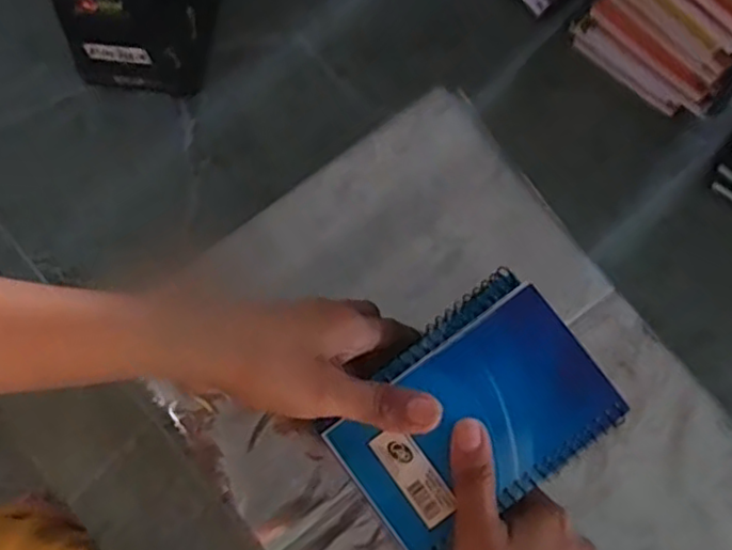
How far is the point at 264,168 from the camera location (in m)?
0.445

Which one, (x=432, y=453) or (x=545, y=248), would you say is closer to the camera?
(x=432, y=453)

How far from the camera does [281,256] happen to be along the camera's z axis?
1.353 ft

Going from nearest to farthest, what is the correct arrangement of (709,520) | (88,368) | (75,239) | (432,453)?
(88,368), (432,453), (709,520), (75,239)

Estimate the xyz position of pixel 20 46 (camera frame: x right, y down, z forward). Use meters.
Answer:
(-0.228, -0.151, 0.469)

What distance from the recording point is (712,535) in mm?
390

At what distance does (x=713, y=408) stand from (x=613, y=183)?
151 millimetres

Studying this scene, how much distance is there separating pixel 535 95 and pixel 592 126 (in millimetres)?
43

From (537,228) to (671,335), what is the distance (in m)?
0.103

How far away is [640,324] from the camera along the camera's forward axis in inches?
16.71

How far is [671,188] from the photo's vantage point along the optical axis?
0.450 meters

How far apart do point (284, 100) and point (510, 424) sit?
0.253 metres

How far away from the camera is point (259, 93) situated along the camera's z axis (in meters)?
0.465

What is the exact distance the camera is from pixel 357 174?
17.11 inches

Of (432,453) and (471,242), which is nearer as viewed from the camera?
(432,453)

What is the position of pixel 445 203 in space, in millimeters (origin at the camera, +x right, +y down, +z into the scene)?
(50, -45, 441)

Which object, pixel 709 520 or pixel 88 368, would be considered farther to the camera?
pixel 709 520

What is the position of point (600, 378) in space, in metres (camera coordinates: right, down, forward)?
(0.119, 0.052, 0.354)

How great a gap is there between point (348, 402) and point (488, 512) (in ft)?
0.267

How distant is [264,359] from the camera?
1.003ft

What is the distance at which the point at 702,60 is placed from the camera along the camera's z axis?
0.387 m

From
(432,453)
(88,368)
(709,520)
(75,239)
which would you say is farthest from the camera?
(75,239)

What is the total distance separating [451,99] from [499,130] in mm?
37
